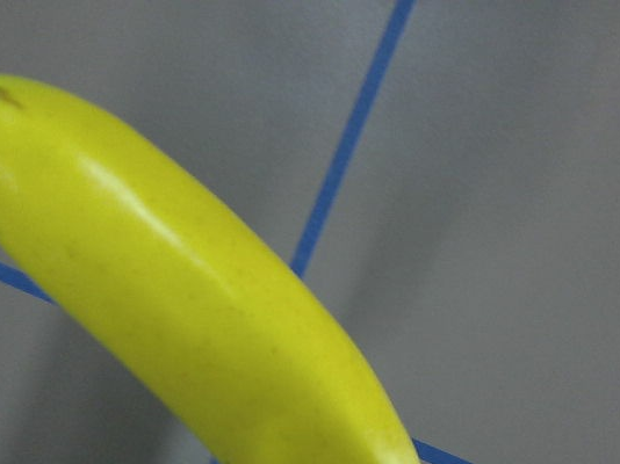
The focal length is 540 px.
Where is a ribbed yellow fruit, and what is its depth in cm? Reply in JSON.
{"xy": [152, 263], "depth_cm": 9.8}
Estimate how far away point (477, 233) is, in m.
0.334
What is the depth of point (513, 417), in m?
0.341
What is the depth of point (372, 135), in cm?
32.7
